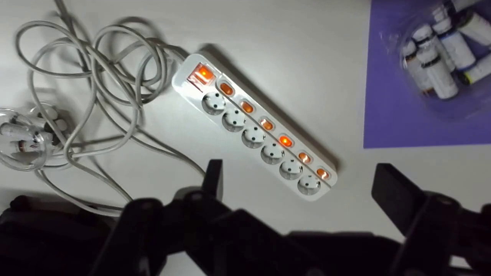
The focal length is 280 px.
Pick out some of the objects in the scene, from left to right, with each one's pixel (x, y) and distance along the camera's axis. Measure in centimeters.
clear plastic bowl: [12, 156]; 52.2 cm
small glass vial: [15, 131]; 49.2 cm
small glass vial: [20, 146]; 51.6 cm
small glass vial: [41, 123]; 50.0 cm
white power strip: [262, 134]; 46.4 cm
purple mat: [394, 117]; 44.9 cm
small glass vial: [411, 63]; 39.1 cm
small glass vial: [424, 37]; 36.9 cm
small glass vial: [445, 87]; 38.4 cm
small glass vial: [453, 42]; 36.5 cm
small glass vial: [471, 24]; 35.4 cm

